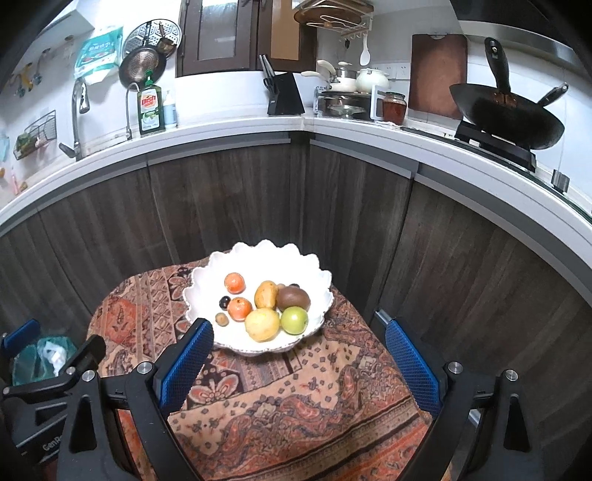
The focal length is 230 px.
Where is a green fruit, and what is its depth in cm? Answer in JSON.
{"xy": [295, 318], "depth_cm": 37.4}
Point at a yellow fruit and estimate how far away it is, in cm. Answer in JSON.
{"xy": [262, 324], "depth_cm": 36.2}
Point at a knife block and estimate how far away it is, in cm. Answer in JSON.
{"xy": [286, 102], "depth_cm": 90.8}
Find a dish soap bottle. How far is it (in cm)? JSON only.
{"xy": [151, 115], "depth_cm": 66.9}
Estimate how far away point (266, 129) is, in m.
0.532
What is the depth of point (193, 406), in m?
0.274
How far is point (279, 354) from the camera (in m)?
0.370
